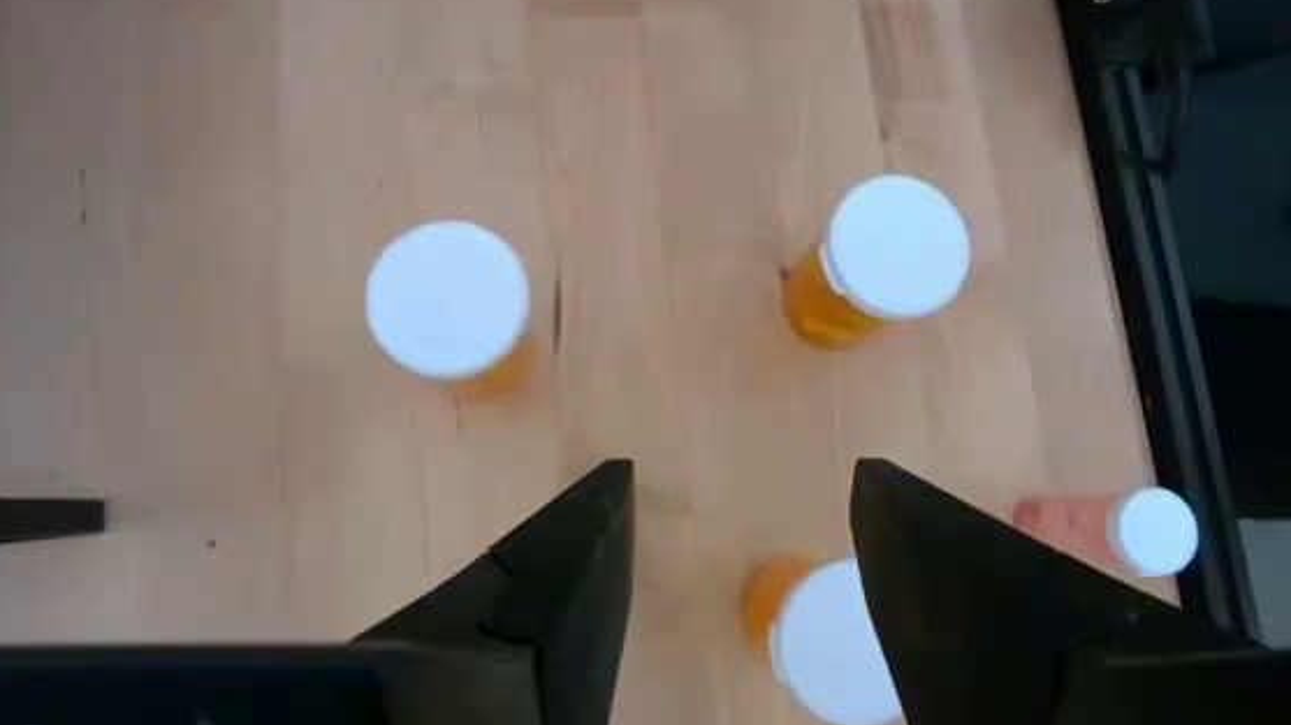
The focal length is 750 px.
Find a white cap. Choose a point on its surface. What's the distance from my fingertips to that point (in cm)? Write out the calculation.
Where the fingertips would meet: at (736, 503), depth ≈ 11.0 cm
White cap: at (446, 283), depth ≈ 20.4 cm
Ahead = object depth - fingertip depth = 20.4 - 11.0 = 9.4 cm
Right of the fingertips ≈ -7.0 cm
Down from the fingertips ≈ -4.3 cm
Distance = sqrt(ahead^2 + right^2 + down^2) = sqrt(9.4^2 + (-7.0)^2 + (-4.3)^2) = 12.5 cm
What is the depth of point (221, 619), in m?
0.238
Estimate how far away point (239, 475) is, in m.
0.249
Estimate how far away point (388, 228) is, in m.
0.274
